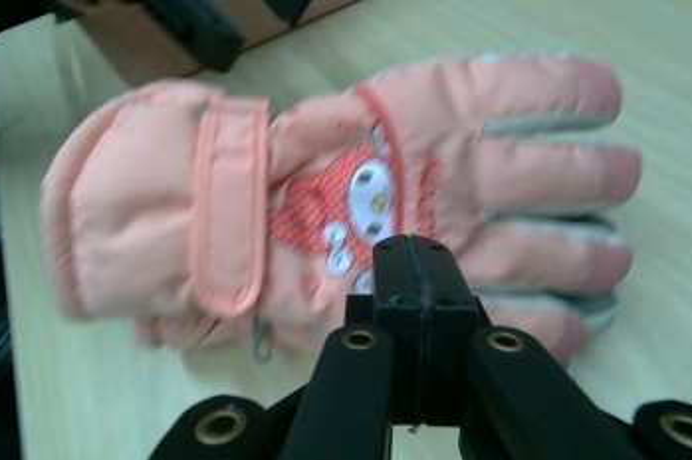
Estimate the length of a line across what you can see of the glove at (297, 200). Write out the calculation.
Real span ≈ 20.1 cm
Edge pixels: (44, 192), (599, 210)
Span in pixels = √((599 - 44)² + (210 - 192)²) = 555 px
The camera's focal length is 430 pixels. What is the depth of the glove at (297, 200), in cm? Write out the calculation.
Depth = focal length · real span / span in pixels = 430 · 20.1 / 555 = 15.6 cm
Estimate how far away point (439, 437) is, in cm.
17.6
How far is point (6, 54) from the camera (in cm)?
42.3
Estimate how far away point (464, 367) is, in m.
0.076
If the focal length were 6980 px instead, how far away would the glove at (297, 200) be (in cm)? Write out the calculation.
Depth = focal length · real span / span in pixels = 6980 · 20.1 / 555 = 252.8 cm
